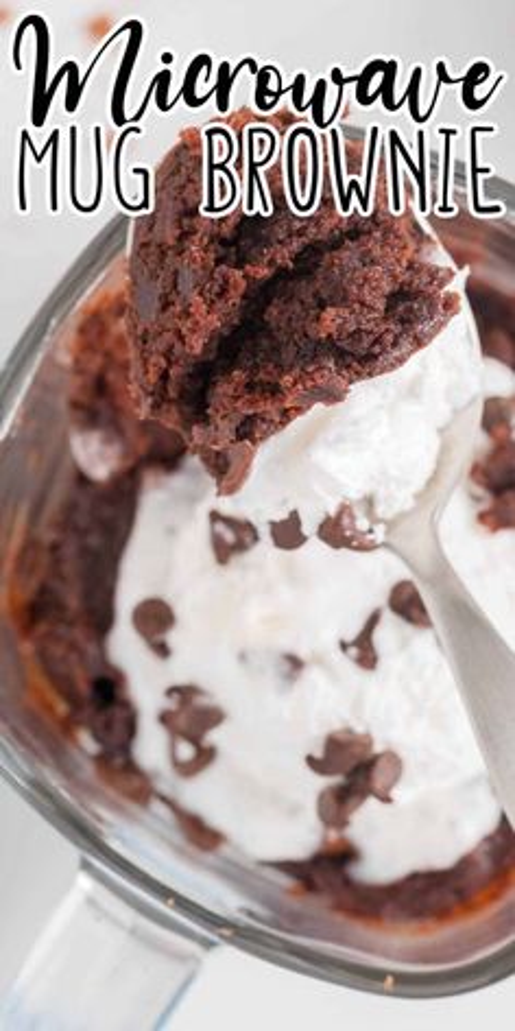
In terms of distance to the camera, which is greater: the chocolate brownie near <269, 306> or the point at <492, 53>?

The point at <492, 53> is the more distant one.

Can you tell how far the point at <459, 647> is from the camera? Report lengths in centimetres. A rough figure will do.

38 cm or so.

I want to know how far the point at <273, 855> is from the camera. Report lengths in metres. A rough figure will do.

0.43 m from the camera.

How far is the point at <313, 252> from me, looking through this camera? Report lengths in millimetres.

Looks like 347 mm.

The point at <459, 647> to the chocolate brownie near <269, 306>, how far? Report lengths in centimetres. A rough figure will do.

~7 cm

